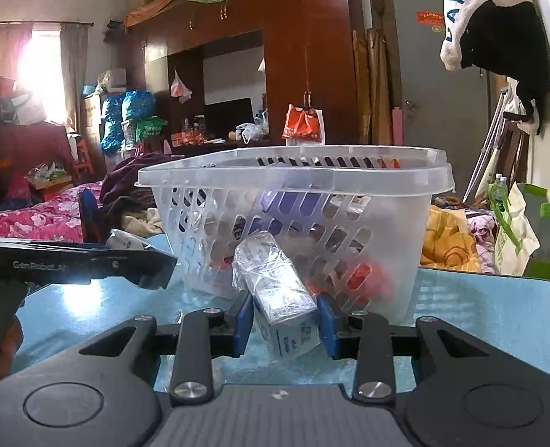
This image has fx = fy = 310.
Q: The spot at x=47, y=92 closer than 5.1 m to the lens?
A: yes
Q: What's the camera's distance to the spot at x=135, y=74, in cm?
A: 317 cm
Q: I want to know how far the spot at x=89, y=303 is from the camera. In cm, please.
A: 30 cm
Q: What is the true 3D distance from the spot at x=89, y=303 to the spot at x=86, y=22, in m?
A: 4.24 m
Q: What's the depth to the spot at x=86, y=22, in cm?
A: 281 cm
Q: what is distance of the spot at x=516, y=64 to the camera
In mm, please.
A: 795 mm
